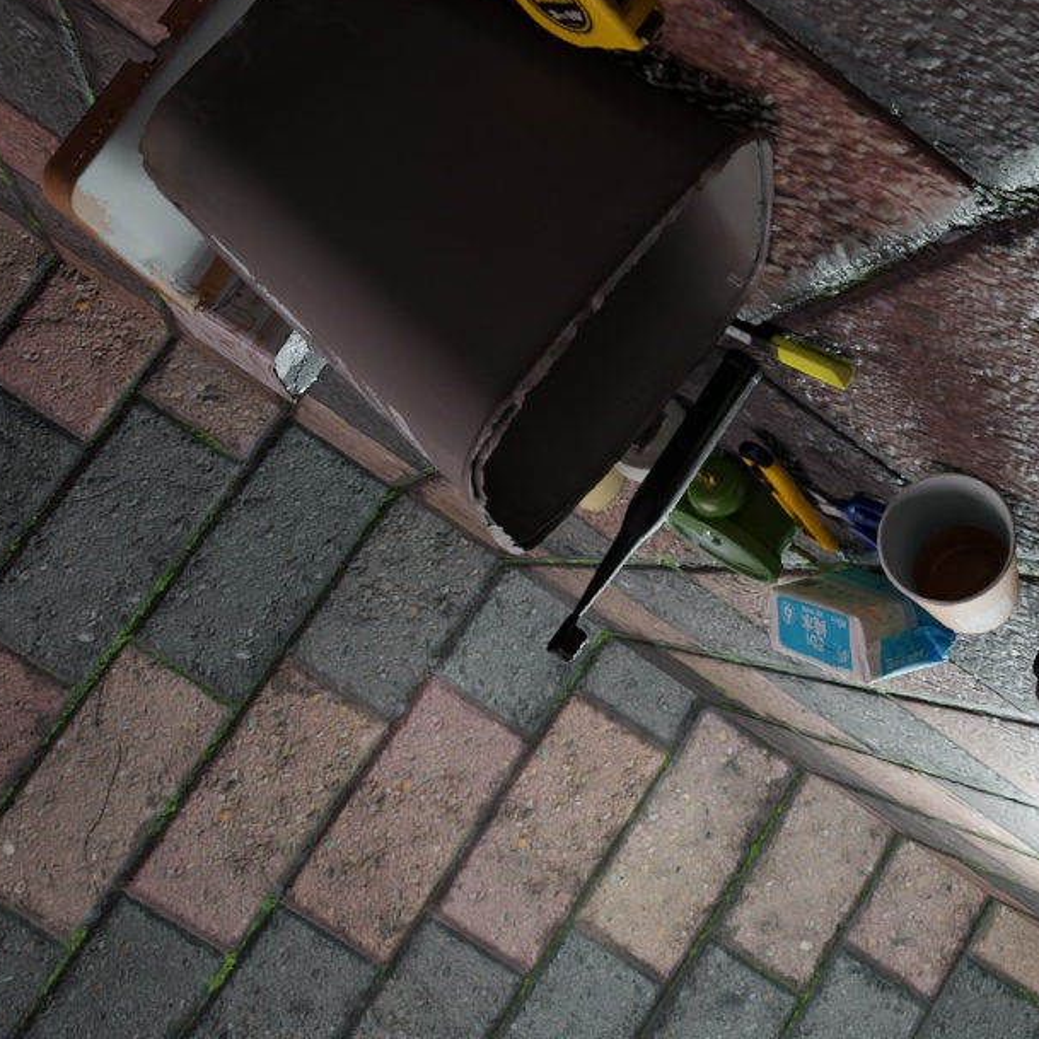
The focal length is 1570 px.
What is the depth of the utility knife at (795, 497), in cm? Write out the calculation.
Opposite edges: (746, 441), (838, 552)
Real size across the view ≈ 10.3 cm
Apparent size = sqrt((838 - 746)^2 + (552 - 441)^2) = 144 px
Distance from the camera = focal length * real size / apparent size = 1570 * 10.3 / 144 = 112.3 cm
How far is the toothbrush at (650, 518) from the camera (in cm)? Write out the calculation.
Opposite edges: (748, 355), (555, 655)
Real size across the view ≈ 21.2 cm
Apparent size = sqrt((748 - 555)^2 + (655 - 355)^2) = 357 px
Distance from the camera = focal length * real size / apparent size = 1570 * 21.2 / 357 = 93.2 cm
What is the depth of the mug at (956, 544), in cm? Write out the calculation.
Opposite edges: (960, 473), (960, 634)
Real size across the view ≈ 9.7 cm
Apparent size = 634 - 473 = 161 px
Distance from the camera = focal length * real size / apparent size = 1570 * 9.7 / 161 = 94.6 cm
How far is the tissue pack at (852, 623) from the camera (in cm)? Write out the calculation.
Opposite edges: (771, 590), (949, 657)
Real size across the view ≈ 14.7 cm
Apparent size = sqrt((949 - 771)^2 + (657 - 590)^2) = 190 px
Distance from the camera = focal length * real size / apparent size = 1570 * 14.7 / 190 = 121.5 cm
